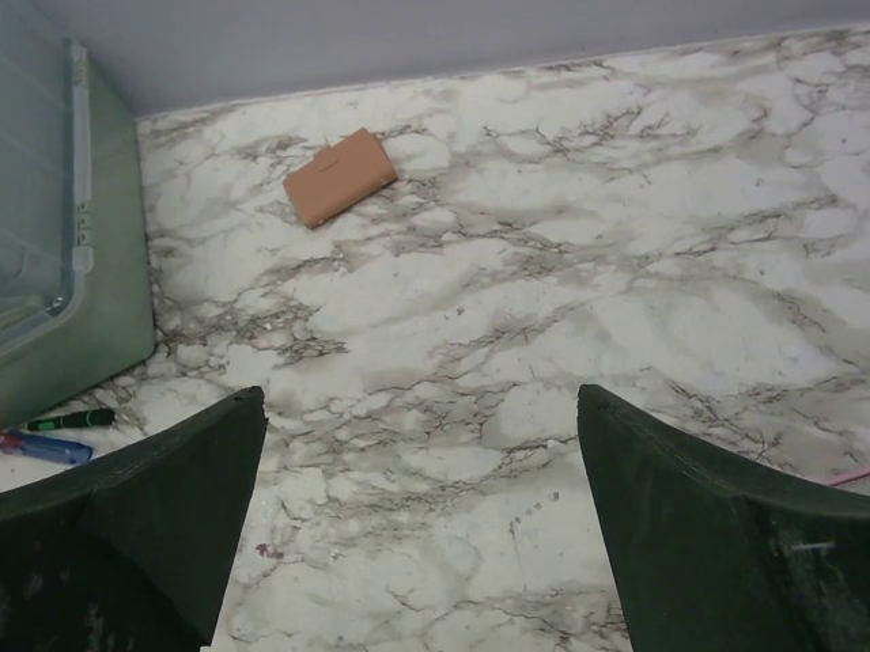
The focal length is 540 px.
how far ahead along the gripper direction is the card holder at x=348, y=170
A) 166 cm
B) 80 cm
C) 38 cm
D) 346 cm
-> C
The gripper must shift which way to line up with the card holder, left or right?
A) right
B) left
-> B
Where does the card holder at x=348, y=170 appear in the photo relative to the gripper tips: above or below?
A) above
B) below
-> A
